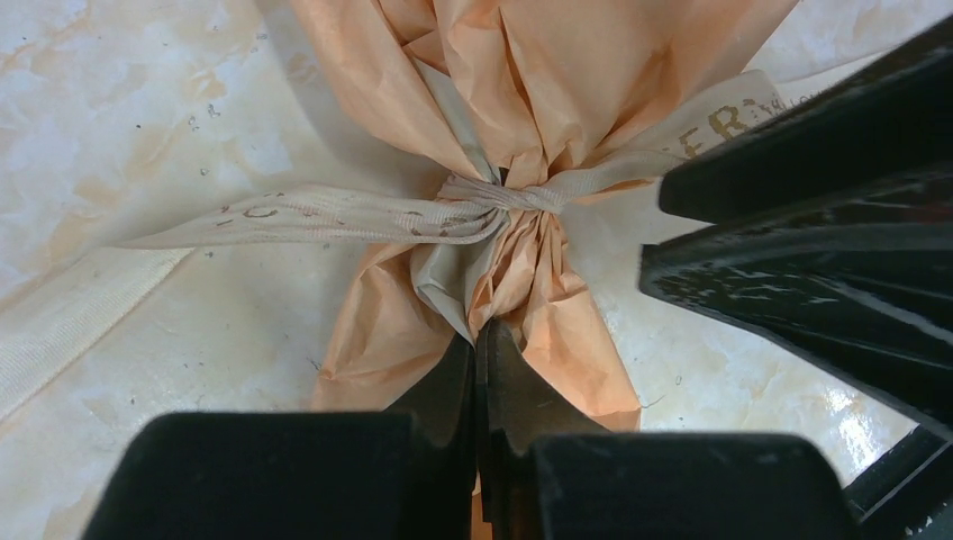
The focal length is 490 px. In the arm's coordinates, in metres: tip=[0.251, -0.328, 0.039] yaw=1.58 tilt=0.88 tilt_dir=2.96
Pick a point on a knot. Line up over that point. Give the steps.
Knot: pixel (491, 196)
Where the gripper would land: (468, 323)
Error right in the picture: about -0.002 m
Error up in the picture: about 0.039 m
Picture right, in the arm's axes = (cos(yaw), sin(yaw)) = (cos(1.58), sin(1.58)) = (-0.009, 1.000)
Picture up, in the arm's axes = (-sin(yaw), cos(yaw)) = (-1.000, -0.009)
Move = error right * picture right + error up * picture up = -0.002 * (-0.009, 1.000) + 0.039 * (-1.000, -0.009) = (-0.039, -0.002) m
New position = tip + move = (0.251, -0.328) + (-0.039, -0.002) = (0.212, -0.330) m
Distance to move = sqrt((-0.039)^2 + (-0.002)^2) = 0.039 m
Lined up to begin with (within 0.02 m)? 0.039 >= 0.02, so no
